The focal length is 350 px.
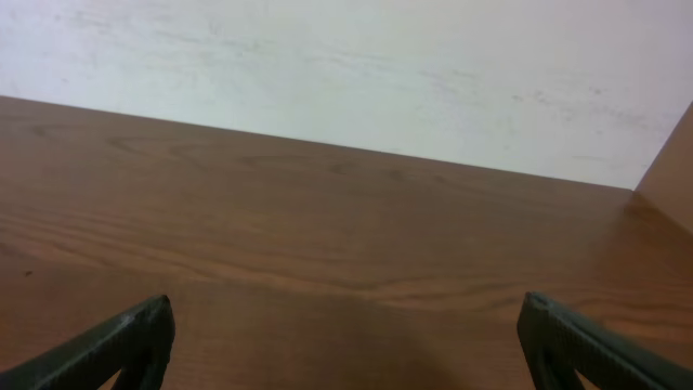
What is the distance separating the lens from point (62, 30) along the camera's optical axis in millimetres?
538

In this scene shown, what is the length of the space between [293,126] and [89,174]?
0.298m

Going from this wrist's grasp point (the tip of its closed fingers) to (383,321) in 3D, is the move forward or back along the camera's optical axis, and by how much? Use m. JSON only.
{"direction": "forward", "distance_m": 0.206}

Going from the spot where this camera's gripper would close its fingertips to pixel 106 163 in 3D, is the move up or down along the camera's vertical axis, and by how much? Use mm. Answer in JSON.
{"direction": "up", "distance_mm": 75}

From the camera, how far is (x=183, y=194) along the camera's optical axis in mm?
418

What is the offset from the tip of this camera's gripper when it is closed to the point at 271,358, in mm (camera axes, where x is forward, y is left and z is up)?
(162, 53, -86)

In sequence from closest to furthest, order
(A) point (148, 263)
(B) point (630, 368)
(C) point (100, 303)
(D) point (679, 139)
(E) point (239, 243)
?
(B) point (630, 368) < (C) point (100, 303) < (A) point (148, 263) < (E) point (239, 243) < (D) point (679, 139)

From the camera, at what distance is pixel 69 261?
306mm

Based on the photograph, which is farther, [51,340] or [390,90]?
[390,90]

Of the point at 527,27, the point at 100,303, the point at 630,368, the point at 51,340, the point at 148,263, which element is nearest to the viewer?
the point at 630,368

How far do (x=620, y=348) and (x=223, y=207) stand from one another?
15.35 inches

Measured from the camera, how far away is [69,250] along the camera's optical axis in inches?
12.44

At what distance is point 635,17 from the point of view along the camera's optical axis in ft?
1.631

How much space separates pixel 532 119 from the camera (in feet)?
1.876

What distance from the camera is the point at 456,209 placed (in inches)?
18.90

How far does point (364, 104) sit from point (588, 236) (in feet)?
1.226

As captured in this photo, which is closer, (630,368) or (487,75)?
(630,368)

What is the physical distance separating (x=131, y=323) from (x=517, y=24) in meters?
0.590

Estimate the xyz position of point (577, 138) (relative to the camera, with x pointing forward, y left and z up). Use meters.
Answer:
(0.584, -0.393, 0.093)

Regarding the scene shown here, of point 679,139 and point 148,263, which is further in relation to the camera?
point 679,139

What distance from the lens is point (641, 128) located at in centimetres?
57.2

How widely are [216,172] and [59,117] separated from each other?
304 millimetres

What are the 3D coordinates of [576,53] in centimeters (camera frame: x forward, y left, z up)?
(52.1, -35.0, 21.0)

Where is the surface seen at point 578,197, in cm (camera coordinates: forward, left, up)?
(56.9, -38.4, -0.7)

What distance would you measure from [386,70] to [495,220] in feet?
0.903

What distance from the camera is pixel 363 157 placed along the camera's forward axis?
0.579 metres

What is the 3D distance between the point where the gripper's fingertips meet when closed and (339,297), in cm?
22.9
